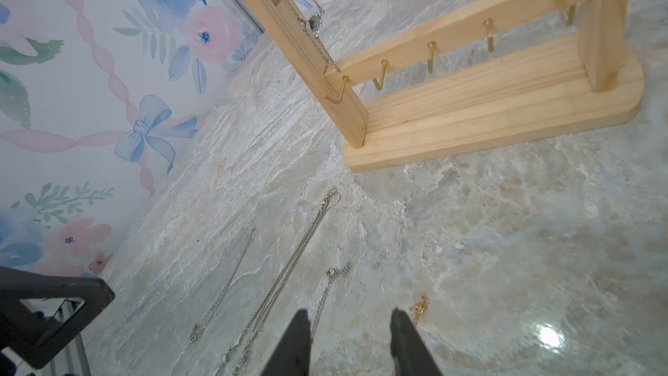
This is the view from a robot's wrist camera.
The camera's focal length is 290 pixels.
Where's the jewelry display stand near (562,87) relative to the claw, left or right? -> Right
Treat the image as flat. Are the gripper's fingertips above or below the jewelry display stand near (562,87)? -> Below
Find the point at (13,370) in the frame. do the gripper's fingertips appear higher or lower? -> Higher
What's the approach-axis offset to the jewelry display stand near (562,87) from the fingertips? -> 16.7 centimetres
